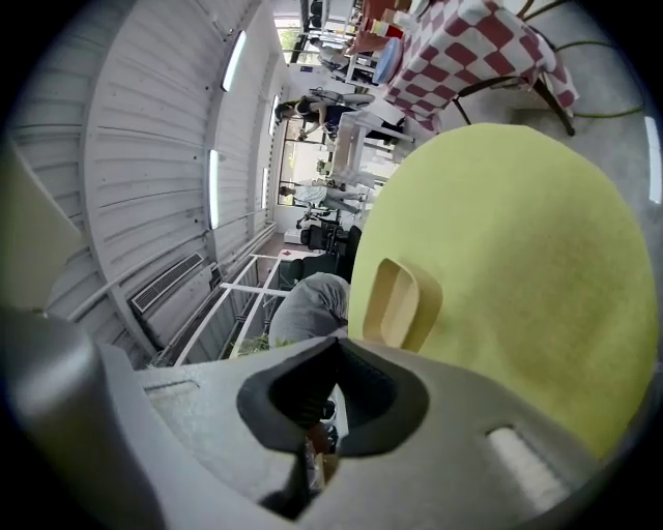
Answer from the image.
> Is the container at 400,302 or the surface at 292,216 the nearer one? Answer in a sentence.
In this photo, of the container at 400,302 and the surface at 292,216, the one closer to the camera is the container at 400,302.
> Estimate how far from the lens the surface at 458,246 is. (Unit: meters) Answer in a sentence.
In camera coordinates, the surface at 458,246 has a depth of 0.16 m.
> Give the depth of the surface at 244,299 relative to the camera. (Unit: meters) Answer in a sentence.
The distance from the camera to the surface at 244,299 is 2.43 m.
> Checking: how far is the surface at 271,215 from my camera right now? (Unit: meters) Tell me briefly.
The surface at 271,215 is at a depth of 5.20 m.
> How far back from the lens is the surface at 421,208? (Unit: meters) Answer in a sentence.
From where the picture was taken, the surface at 421,208 is about 0.22 m away.
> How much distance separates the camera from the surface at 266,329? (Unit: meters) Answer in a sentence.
Relative to the camera, the surface at 266,329 sits at a depth of 2.16 m.
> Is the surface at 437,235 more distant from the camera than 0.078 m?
yes
